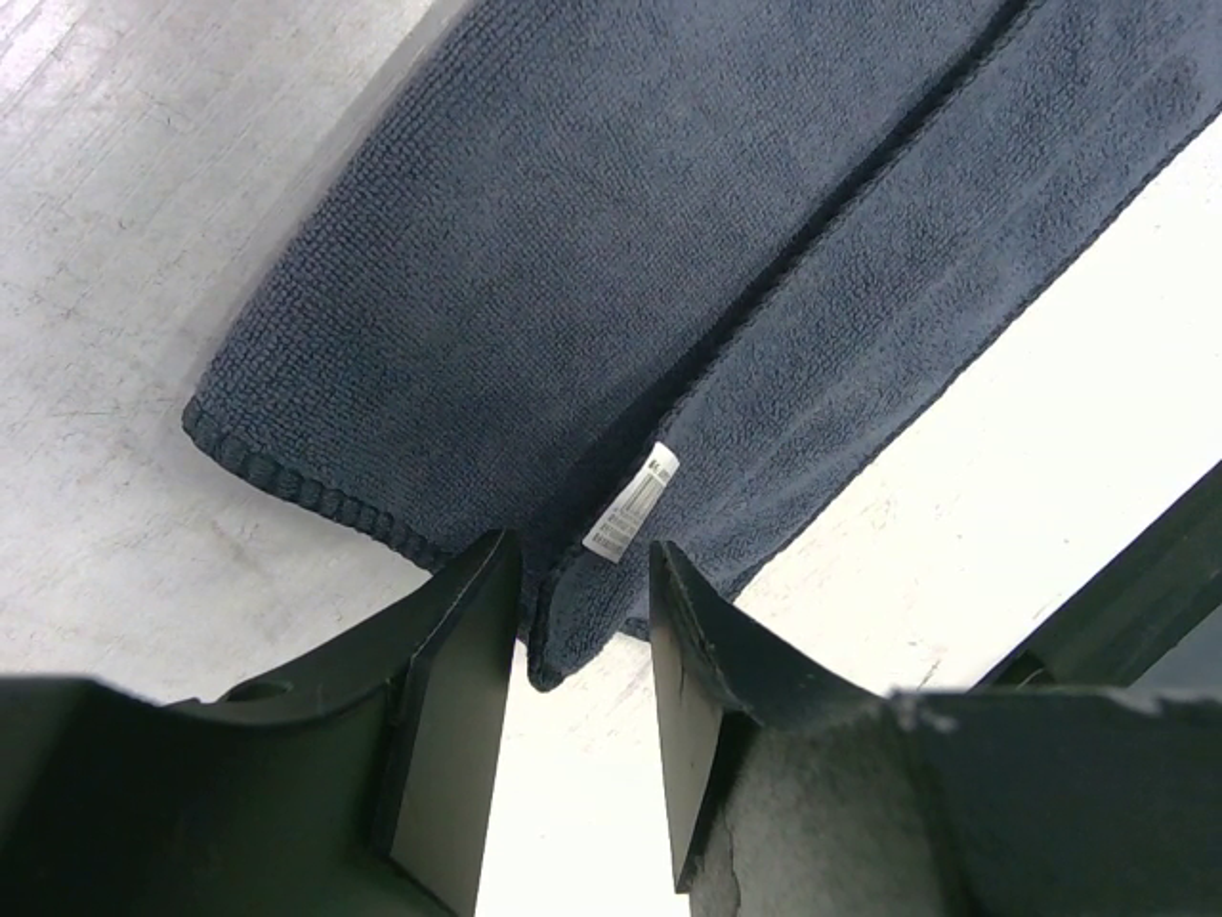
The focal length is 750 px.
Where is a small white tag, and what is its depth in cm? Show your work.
Location: (617, 526)
Opposite edges: (598, 553), (673, 455)
Span in the image = √((673 - 598)² + (553 - 455)²) = 123 px
True span ≈ 2.7 cm
Distance = focal length × true span / span in the image = 750 × 2.7 / 123 = 16.5 cm
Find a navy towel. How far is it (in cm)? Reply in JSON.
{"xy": [722, 230], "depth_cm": 14.7}
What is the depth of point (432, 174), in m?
0.118
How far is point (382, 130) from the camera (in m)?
0.112
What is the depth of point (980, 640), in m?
0.293
